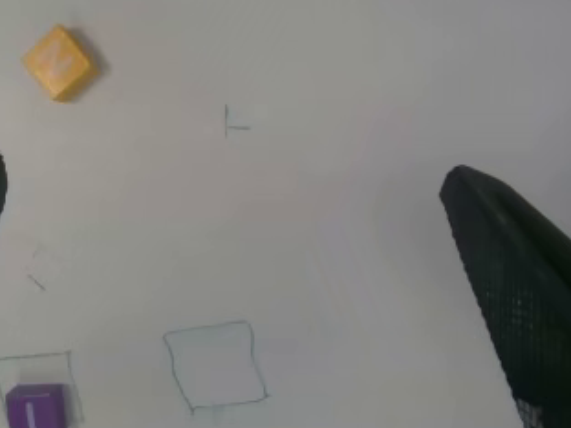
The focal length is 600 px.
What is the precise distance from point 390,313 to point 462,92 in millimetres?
121

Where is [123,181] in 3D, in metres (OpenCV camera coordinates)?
(-0.091, -0.018, 0.325)

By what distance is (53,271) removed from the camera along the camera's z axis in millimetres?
330

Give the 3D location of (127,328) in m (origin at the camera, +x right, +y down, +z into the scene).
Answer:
(-0.092, 0.066, 0.334)

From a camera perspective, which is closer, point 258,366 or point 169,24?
point 169,24

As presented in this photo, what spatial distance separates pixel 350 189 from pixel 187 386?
5.68 inches

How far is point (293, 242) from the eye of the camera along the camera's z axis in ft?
1.084

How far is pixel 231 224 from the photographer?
1.079ft

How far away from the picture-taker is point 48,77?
30.2 cm

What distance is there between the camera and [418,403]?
1.115ft

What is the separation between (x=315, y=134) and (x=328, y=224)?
0.159 feet

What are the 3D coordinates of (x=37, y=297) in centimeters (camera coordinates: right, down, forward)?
(-14.6, 4.9, 33.2)

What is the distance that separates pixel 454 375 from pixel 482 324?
31mm

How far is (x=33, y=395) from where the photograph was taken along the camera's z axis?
32.2 centimetres

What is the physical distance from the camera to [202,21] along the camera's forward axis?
1.038 ft

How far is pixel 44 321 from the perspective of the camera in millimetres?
333

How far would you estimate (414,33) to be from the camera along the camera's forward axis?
31.9 centimetres

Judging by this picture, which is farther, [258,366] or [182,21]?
[258,366]

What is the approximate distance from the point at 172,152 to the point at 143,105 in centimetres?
3.1

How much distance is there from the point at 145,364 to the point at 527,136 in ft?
0.780
